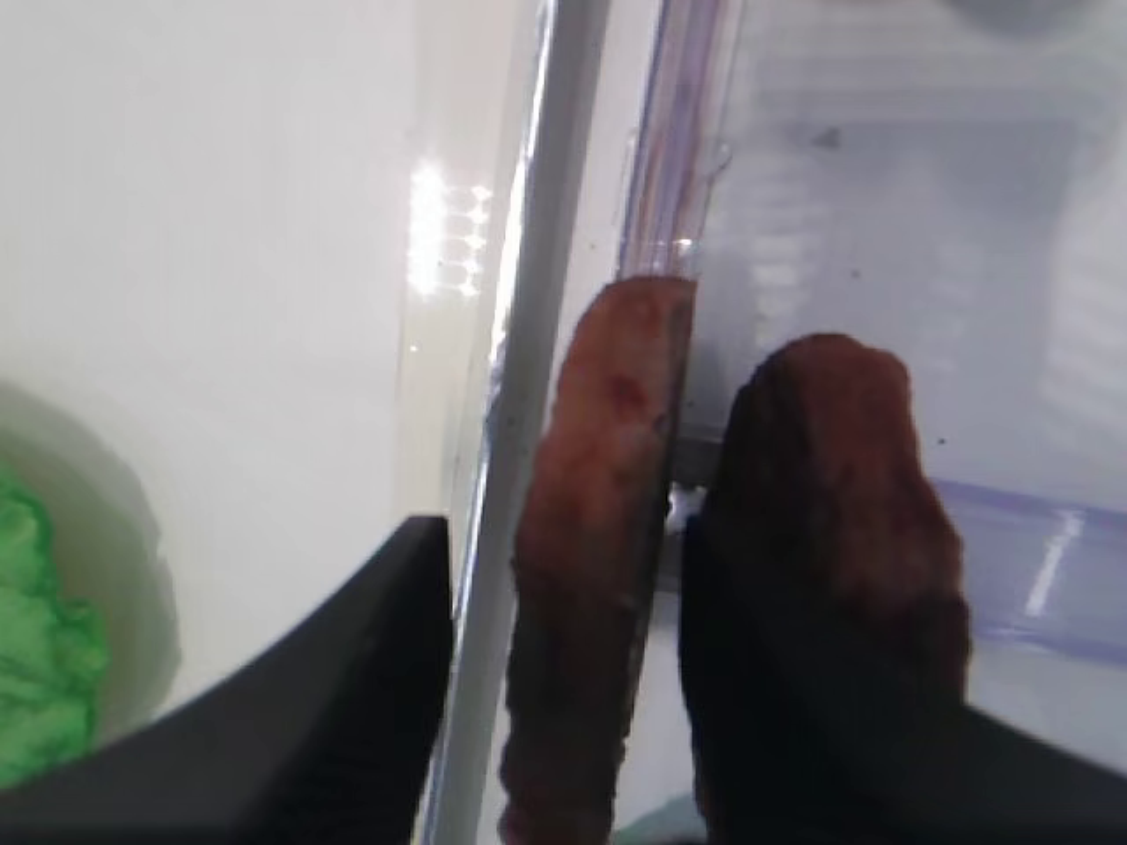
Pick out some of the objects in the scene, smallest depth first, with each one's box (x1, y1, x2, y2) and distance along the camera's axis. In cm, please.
1. clear plastic container: [674, 0, 1127, 771], 17.1 cm
2. green crumpled object: [0, 467, 109, 789], 18.6 cm

